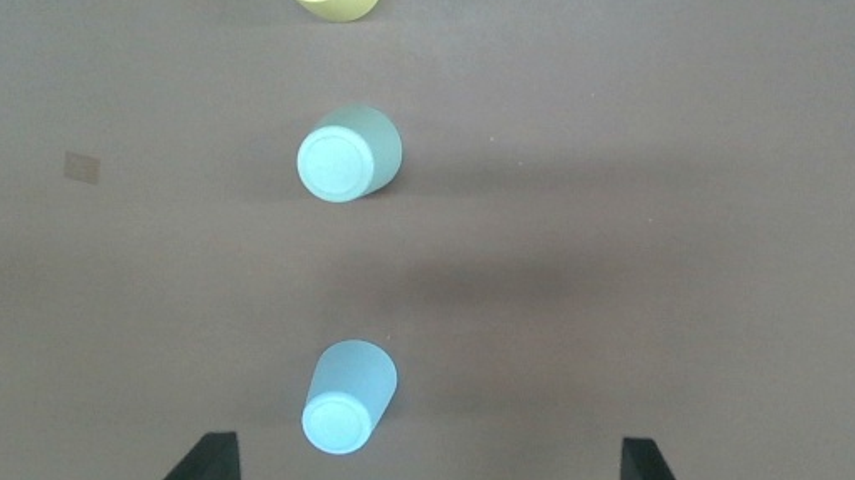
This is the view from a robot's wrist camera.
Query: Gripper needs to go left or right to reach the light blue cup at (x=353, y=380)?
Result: left
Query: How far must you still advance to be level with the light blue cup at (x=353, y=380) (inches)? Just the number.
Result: 14.0
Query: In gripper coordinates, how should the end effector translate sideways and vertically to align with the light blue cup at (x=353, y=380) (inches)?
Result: left by 3.5, down by 4.6
